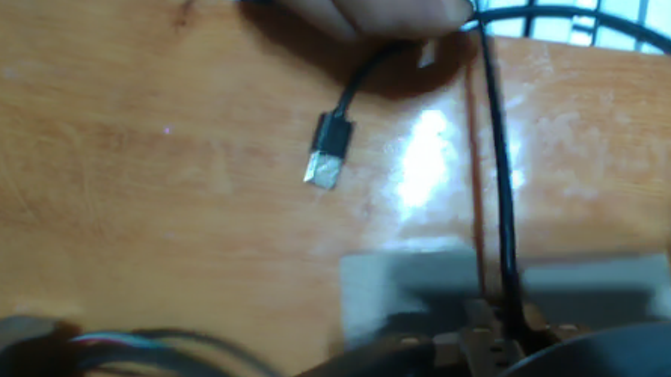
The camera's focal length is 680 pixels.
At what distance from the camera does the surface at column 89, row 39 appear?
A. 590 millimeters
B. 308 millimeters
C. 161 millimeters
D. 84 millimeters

B.

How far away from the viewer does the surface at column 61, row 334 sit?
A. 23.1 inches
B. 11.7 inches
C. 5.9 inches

B.

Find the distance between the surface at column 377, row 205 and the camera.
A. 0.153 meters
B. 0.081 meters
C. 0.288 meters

C.

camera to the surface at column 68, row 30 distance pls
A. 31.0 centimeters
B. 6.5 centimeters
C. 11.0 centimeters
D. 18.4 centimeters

A.

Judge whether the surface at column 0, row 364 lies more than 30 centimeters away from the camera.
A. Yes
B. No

B.

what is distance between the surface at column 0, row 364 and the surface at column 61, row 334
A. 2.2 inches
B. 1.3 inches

A.

